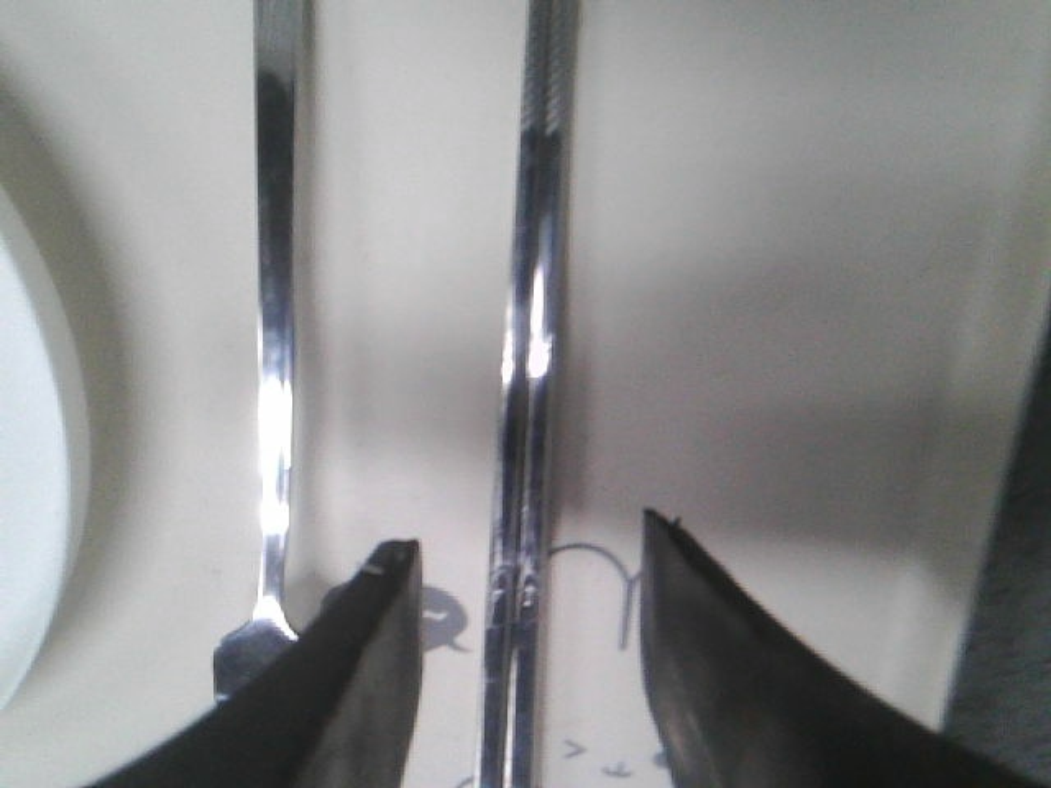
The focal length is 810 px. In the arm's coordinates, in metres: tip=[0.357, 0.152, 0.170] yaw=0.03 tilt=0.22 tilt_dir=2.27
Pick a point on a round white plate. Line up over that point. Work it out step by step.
Round white plate: at (41, 393)
Spot straight below the gripper: (572, 484)
Offset right in the image ~ -0.103 m
Offset up in the image ~ 0.022 m
Image right, in the arm's axes = (cos(yaw), sin(yaw)) = (cos(0.03), sin(0.03)) = (1.000, 0.030)
Image up, in the arm's axes = (-sin(yaw), cos(yaw)) = (-0.030, 1.000)
Move = offset right * image right + offset up * image up = -0.103 * (1.000, 0.030) + 0.022 * (-0.030, 1.000) = (-0.104, 0.019) m
Goal = tip + move = (0.357, 0.152) + (-0.104, 0.019) = (0.253, 0.171) m
Distance to move = sqrt((-0.104)**2 + 0.019**2) = 0.106 m
Already lined up (within 0.02 m)? 0.106 >= 0.02, so no
